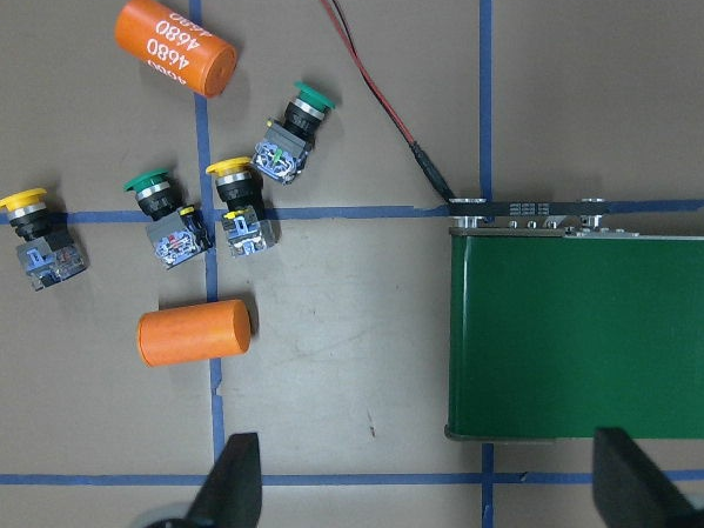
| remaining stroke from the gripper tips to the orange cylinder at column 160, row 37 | 274 mm. |
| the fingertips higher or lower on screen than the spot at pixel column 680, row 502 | Higher. |
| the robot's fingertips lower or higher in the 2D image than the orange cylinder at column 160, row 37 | Lower. |
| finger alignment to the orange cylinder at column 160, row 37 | 180 mm to the left, then 187 mm up. |
